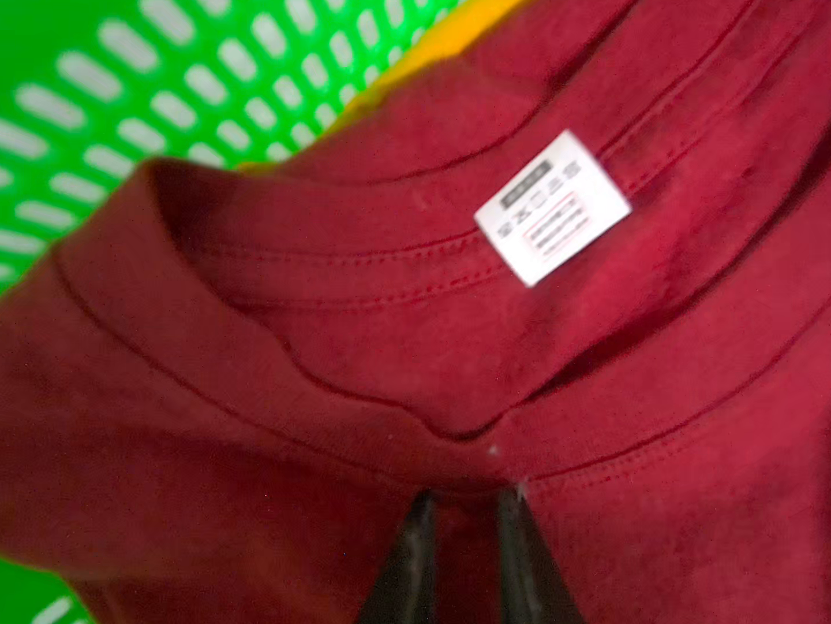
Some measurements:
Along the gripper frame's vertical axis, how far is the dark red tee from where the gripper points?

up 2.4 centimeters

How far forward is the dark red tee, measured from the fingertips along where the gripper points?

1.0 centimeters

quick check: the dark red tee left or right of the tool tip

right

